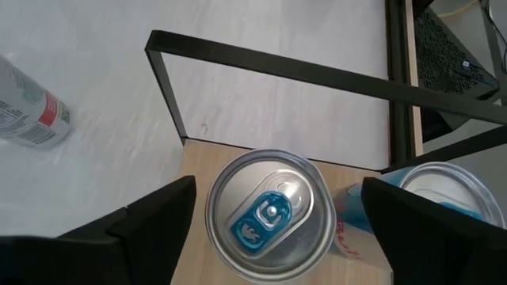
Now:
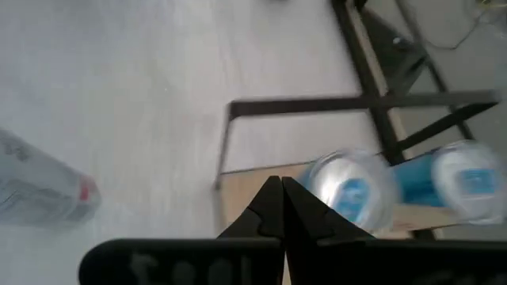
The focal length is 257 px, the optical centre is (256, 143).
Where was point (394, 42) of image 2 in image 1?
[463, 65]
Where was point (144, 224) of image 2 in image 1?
[105, 167]
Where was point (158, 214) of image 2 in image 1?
[122, 162]
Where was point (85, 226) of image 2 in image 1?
[51, 152]
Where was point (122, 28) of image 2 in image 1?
out of view
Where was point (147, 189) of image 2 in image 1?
[120, 135]
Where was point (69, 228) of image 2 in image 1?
[36, 149]
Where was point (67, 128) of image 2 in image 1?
[68, 57]
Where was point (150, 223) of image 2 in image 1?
[111, 168]
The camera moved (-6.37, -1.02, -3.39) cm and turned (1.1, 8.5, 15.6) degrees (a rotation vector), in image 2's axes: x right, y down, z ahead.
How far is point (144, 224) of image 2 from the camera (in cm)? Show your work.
Same point in image 1: (105, 167)
Lens distortion: small
Corrected for the turn = (105, 167) rotated by (-1.1, -8.5, -15.6) degrees = (63, 224)
Disparity in x = 63 - 144 = -81 px
Pixels from centre = 63 - 256 = -193 px
Depth = (focal length · move right - pixels from centre · move ahead) / disparity = (257 · (-6.37) - (-193) · (-3.39)) / (-81) = (-1637.09 - 654.27) / (-81) = -2291.36 / (-81) = 28.3 cm
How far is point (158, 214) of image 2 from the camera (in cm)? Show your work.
Same point in image 1: (122, 162)
Lens distortion: small
Corrected for the turn = (122, 162) rotated by (-1.1, -8.5, -15.6) degrees = (81, 213)
Disparity in x = 81 - 158 = -77 px
Pixels from centre = 81 - 256 = -175 px
Depth = (focal length · move right - pixels from centre · move ahead) / disparity = (257 · (-6.37) - (-175) · (-3.39)) / (-77) = (-1637.09 - 593.25) / (-77) = -2230.34 / (-77) = 29.0 cm
